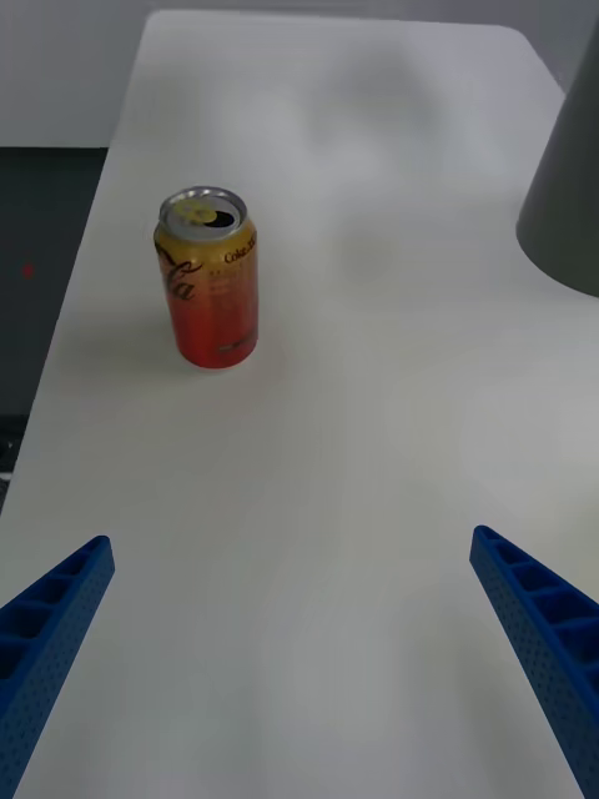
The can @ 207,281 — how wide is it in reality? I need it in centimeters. Approx. 6.2 centimeters.
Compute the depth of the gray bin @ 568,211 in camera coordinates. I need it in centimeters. Approx. 43.1 centimeters.
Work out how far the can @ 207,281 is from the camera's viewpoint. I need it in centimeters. Approx. 30.6 centimeters.
